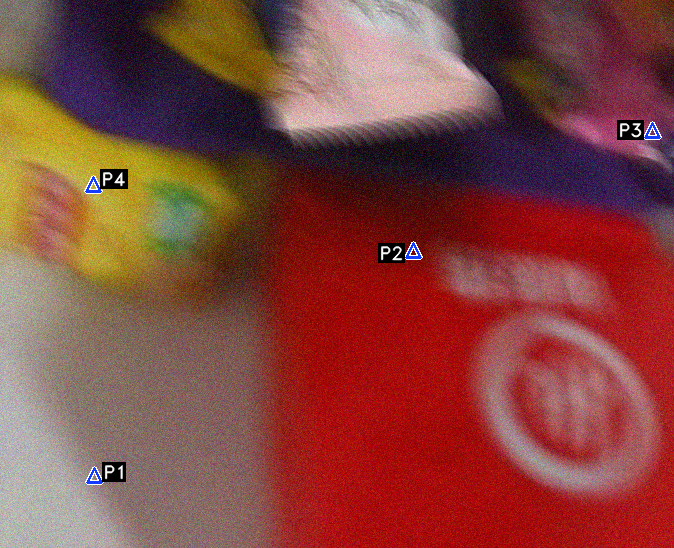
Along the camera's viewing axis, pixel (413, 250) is 0.23 m out.
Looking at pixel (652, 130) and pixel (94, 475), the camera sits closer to pixel (652, 130).
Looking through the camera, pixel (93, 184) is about 0.24 m away.
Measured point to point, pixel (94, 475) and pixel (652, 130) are 0.32 m apart.
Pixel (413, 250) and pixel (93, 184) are 0.16 m apart.
